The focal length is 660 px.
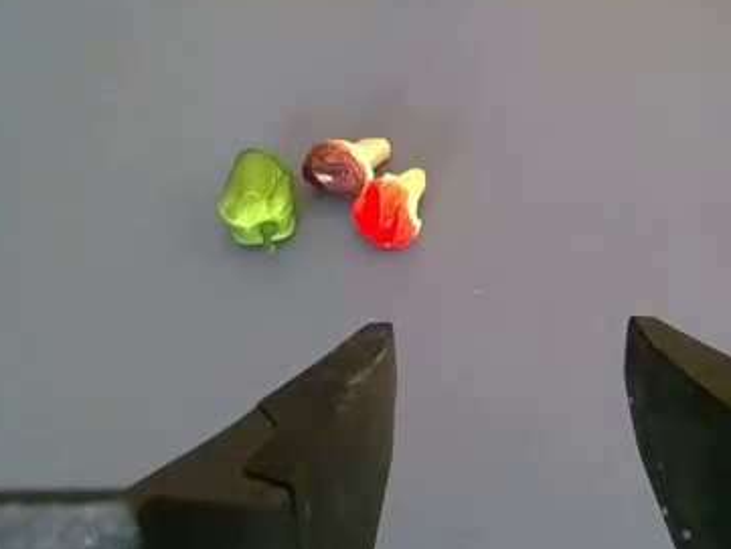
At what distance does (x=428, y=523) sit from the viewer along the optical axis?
0.199 metres

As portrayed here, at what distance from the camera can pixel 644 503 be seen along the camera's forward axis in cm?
19.3

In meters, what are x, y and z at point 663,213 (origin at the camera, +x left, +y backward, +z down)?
(-0.116, -0.245, -0.024)

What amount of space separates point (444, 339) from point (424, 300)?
17 mm

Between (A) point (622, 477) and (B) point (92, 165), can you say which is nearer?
(A) point (622, 477)

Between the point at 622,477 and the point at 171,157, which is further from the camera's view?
the point at 171,157

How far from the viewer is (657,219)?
0.244m

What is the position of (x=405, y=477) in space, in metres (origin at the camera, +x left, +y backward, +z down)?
(-0.013, -0.207, 0.062)

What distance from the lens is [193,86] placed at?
31.3 centimetres

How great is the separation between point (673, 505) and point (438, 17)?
0.935ft

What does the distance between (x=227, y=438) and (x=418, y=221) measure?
0.182 meters

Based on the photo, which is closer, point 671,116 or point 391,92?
point 671,116

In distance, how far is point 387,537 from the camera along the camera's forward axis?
199 millimetres

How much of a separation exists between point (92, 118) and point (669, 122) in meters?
0.257

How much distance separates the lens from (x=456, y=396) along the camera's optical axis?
0.716 feet

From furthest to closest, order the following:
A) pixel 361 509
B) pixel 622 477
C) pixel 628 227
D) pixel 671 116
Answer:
pixel 671 116
pixel 628 227
pixel 622 477
pixel 361 509

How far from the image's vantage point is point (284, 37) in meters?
0.326

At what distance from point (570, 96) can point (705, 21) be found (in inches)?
3.46

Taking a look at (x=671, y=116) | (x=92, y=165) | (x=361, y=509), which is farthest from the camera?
(x=92, y=165)

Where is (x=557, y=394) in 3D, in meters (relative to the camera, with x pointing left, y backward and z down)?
(-0.064, -0.214, 0.039)

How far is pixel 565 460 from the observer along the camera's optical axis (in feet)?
0.665

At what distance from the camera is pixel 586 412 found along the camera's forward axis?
0.687 ft

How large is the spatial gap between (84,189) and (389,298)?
0.140m
